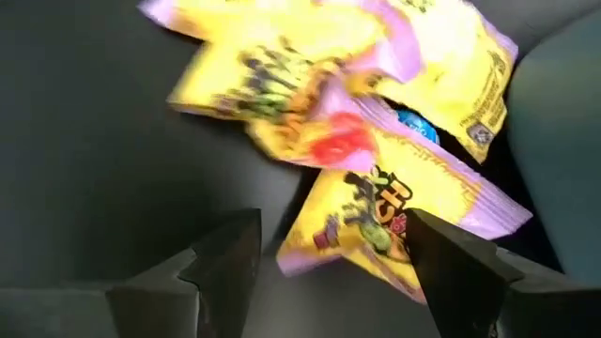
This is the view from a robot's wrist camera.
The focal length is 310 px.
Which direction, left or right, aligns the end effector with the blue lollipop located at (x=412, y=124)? Going by the photo, right.
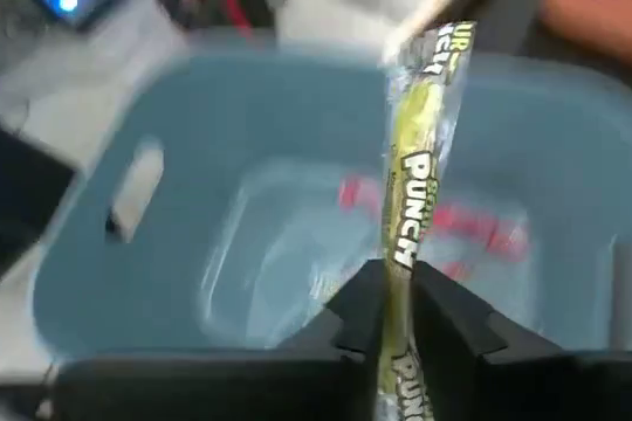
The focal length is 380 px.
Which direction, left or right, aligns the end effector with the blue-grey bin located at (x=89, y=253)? Going by the photo, left.
